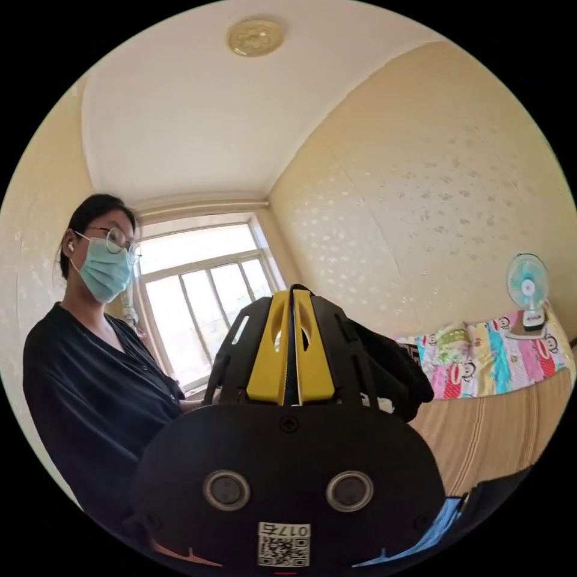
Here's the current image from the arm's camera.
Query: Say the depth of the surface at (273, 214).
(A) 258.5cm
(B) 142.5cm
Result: A
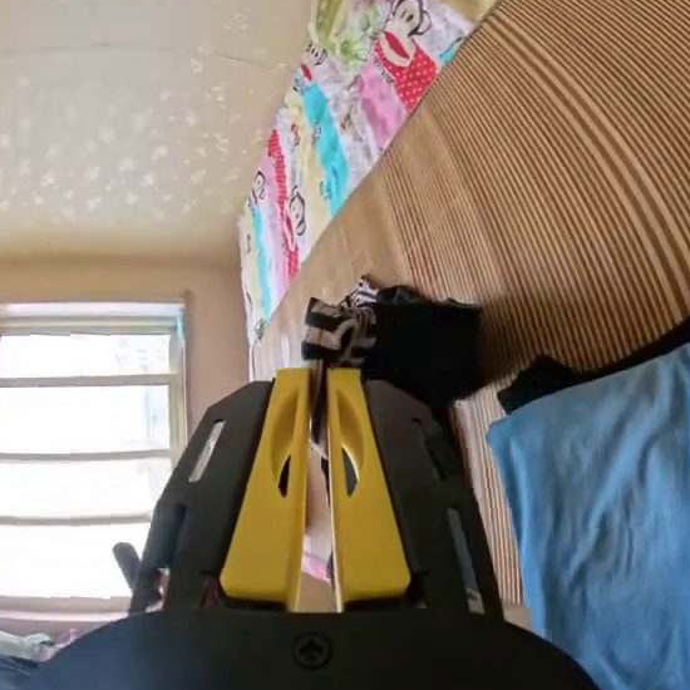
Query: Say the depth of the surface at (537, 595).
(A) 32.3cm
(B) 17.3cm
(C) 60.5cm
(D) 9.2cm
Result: A
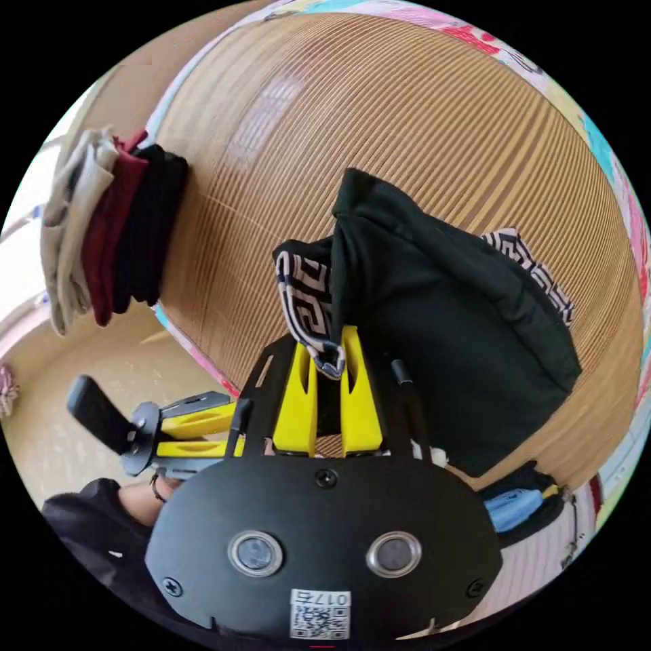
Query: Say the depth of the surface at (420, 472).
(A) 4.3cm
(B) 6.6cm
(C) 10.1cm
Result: A
